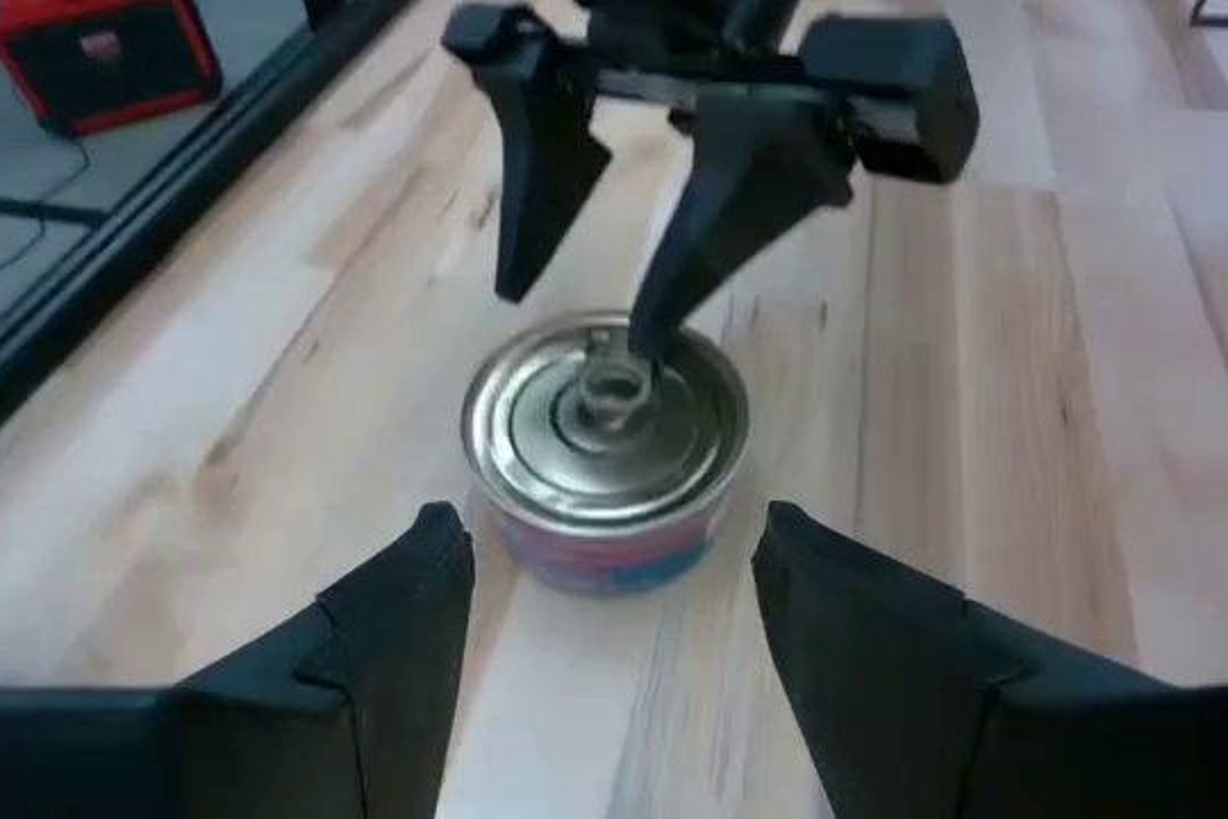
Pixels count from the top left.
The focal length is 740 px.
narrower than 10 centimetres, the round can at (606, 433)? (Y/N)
Y

